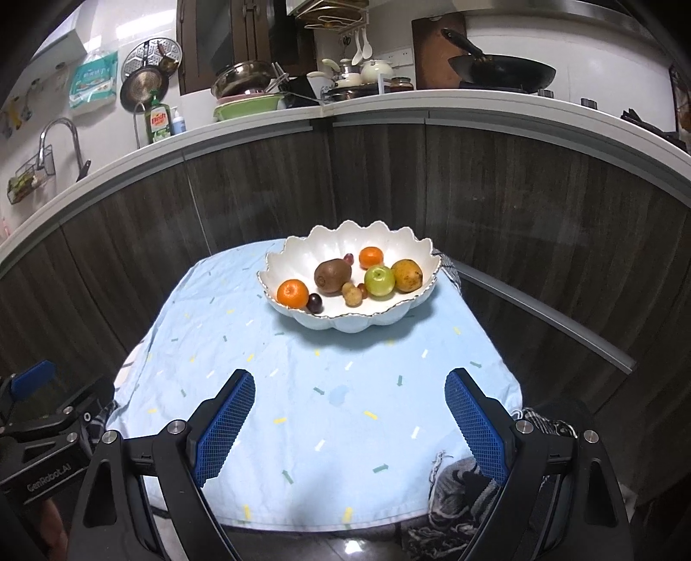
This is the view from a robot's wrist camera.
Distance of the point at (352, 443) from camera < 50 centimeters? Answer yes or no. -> Yes
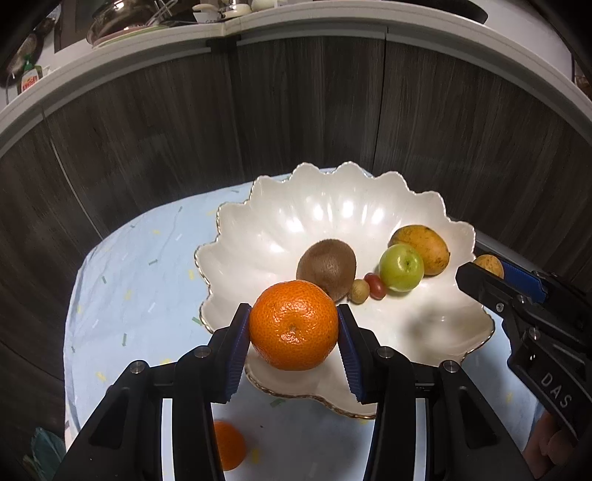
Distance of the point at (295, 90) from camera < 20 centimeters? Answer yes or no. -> No
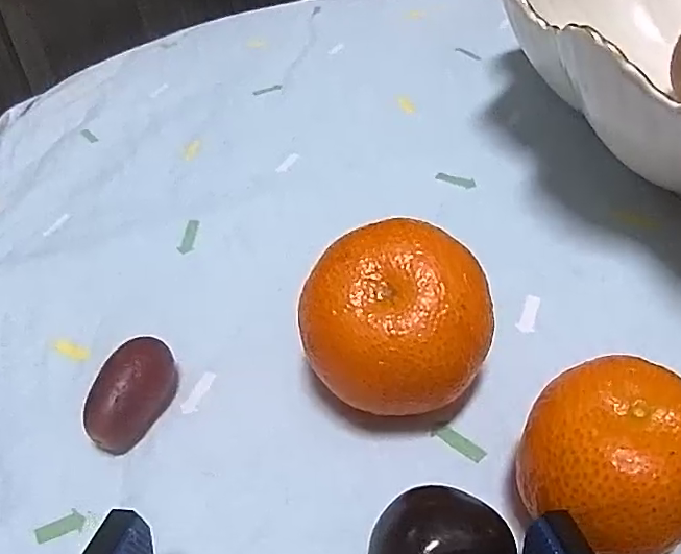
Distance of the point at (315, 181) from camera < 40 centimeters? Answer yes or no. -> Yes
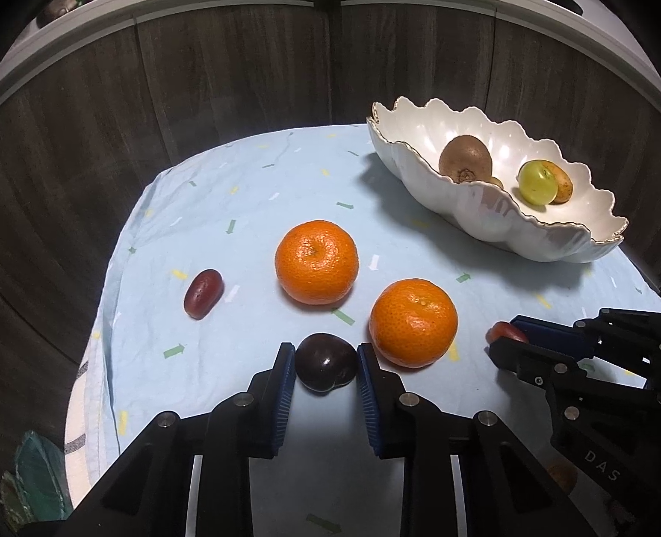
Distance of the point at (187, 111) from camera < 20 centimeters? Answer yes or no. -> No
